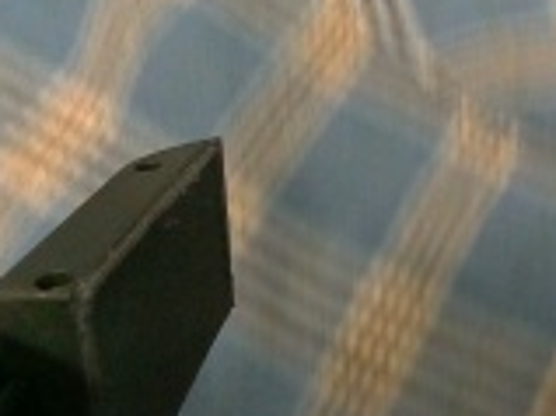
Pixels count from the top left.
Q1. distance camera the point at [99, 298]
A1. 70mm

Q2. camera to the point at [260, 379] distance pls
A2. 121mm

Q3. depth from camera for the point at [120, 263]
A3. 73mm

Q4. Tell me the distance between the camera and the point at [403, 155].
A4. 128mm

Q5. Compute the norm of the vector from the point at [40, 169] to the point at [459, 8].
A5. 78mm

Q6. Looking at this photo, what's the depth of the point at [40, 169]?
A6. 137mm

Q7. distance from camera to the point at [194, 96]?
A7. 137mm

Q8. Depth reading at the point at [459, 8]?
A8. 136mm

